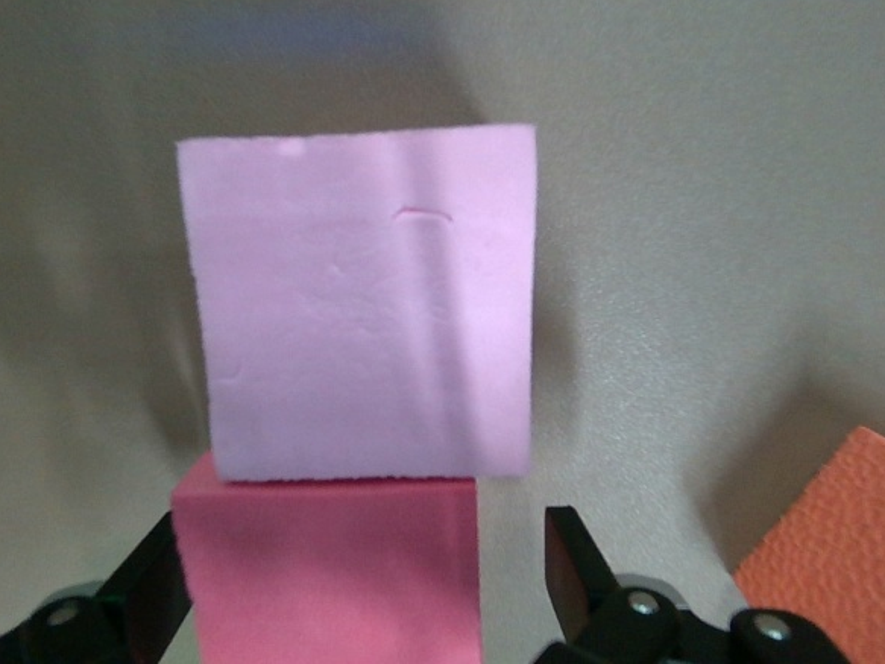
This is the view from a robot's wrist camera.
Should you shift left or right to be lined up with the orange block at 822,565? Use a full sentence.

With the gripper as reference, the orange block at 822,565 sits to the right.

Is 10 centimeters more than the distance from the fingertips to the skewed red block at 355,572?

Yes

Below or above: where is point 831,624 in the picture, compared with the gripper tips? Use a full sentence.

In the picture, point 831,624 is below the gripper tips.

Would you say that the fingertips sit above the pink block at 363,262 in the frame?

No.

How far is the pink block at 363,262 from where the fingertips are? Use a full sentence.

The distance separating the pink block at 363,262 from the fingertips is 0.092 meters.

